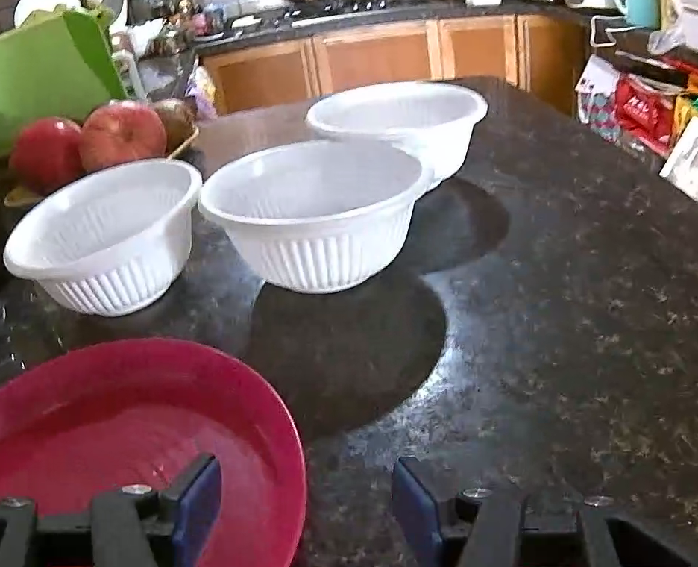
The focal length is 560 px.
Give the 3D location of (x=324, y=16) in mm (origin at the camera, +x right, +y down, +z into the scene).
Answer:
(-100, -1276, 2436)

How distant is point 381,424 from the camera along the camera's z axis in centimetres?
23.0

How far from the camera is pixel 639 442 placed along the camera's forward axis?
7.94 inches

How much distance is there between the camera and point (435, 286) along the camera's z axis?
306 mm

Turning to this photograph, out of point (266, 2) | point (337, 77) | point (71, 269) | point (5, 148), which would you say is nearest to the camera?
point (71, 269)

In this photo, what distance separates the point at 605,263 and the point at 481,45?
100.32 inches

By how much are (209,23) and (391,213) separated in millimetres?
2670

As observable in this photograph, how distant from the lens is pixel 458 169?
17.14 inches

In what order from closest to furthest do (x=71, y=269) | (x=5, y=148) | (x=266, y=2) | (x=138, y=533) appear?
(x=138, y=533) → (x=71, y=269) → (x=5, y=148) → (x=266, y=2)

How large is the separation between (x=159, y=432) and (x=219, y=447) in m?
0.032

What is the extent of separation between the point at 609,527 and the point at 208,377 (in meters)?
0.198

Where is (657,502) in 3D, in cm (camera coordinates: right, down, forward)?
(11.9, 8.0, 17.7)

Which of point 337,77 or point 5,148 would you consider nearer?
point 5,148

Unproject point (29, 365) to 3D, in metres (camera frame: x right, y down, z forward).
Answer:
(-0.189, 0.046, 0.290)

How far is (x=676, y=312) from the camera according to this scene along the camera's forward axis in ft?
0.872

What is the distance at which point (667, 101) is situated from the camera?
5.727 feet

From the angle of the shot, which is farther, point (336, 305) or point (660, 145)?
point (660, 145)

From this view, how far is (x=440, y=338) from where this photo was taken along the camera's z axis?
0.270 meters

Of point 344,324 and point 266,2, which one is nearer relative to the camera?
point 344,324

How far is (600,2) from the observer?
6.554ft

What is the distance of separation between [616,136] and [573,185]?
2.123 m

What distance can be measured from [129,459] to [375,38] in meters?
2.534

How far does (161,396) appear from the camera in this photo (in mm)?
251
